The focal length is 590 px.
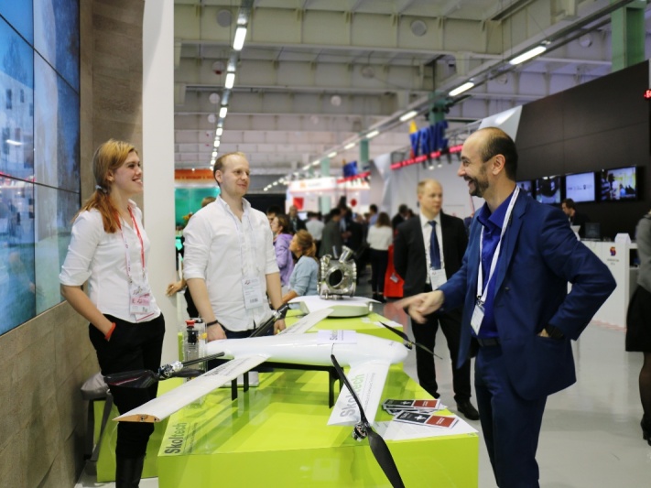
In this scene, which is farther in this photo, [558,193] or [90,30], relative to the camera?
[558,193]

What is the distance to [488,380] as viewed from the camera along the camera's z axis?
1953 millimetres

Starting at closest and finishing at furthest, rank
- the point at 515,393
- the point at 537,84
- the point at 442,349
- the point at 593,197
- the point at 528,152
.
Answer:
the point at 515,393 < the point at 442,349 < the point at 593,197 < the point at 528,152 < the point at 537,84

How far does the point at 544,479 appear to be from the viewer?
3031 millimetres

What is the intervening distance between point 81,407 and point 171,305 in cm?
85

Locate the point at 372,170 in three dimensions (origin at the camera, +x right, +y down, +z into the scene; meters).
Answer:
(1.54, -2.42, 19.57)

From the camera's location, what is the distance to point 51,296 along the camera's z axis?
9.54 ft

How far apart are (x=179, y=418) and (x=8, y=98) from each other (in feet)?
4.57

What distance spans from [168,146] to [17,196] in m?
1.51

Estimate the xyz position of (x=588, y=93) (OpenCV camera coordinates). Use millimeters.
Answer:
(4467, -2553, 10032)

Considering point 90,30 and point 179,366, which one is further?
point 90,30

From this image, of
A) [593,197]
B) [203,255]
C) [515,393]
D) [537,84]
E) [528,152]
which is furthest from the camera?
[537,84]

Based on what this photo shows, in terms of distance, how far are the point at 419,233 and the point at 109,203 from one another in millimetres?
2206

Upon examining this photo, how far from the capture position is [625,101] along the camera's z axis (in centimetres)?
906

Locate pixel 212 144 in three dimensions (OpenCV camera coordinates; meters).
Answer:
(-4.11, -3.64, 21.61)

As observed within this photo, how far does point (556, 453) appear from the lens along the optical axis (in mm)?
3382

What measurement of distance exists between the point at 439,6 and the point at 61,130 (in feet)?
28.7

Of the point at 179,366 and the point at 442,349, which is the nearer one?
the point at 179,366

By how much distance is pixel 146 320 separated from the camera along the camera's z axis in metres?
2.30

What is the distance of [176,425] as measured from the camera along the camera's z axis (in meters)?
2.09

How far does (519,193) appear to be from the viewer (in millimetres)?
1971

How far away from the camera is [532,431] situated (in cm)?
190

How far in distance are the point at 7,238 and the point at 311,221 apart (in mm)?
11119
